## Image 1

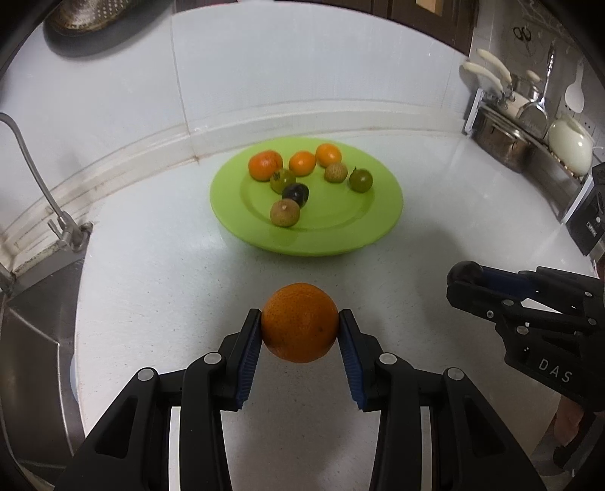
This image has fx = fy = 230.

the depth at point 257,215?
Roughly 22.5 cm
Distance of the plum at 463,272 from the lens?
Roughly 12.9 cm
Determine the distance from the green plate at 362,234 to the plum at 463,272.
Roughly 9.7 cm
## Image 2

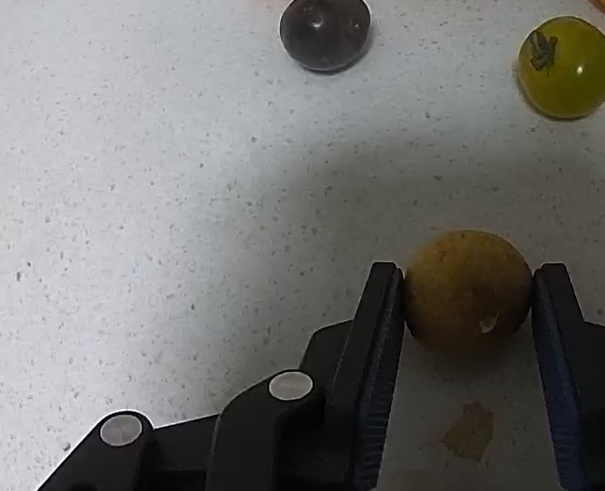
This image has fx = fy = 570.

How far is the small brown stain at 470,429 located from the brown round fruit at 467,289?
Roughly 3.4 cm
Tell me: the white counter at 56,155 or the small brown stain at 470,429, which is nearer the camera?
The small brown stain
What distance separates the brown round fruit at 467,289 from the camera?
Roughly 10.8 cm
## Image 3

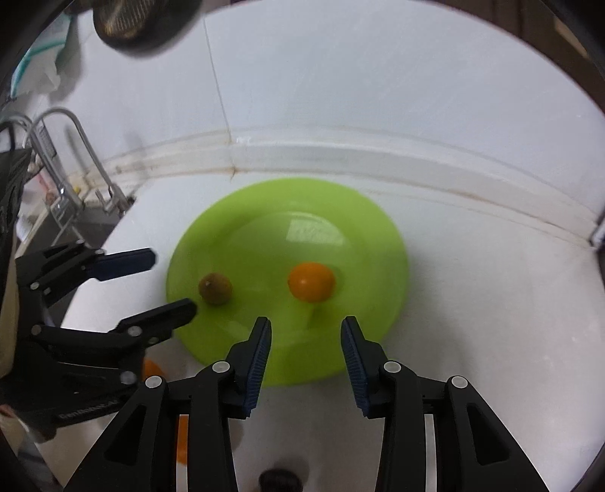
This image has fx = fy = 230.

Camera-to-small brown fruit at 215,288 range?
Roughly 17.1 cm
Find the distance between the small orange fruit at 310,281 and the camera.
Roughly 16.8 cm
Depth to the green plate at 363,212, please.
Roughly 22.0 cm
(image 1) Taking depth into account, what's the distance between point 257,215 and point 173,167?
Roughly 19.9 cm
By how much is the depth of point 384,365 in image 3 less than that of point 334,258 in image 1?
13.2 cm
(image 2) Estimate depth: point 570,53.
Roughly 13.2 cm
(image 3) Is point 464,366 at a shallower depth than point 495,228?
Yes
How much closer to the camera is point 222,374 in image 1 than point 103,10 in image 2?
14.6 cm
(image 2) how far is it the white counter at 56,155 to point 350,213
Roughly 10.6 cm
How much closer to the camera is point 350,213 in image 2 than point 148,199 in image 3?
16.0 cm
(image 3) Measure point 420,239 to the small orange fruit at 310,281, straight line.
Roughly 12.9 cm
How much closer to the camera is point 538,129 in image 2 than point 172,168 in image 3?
18.1 cm
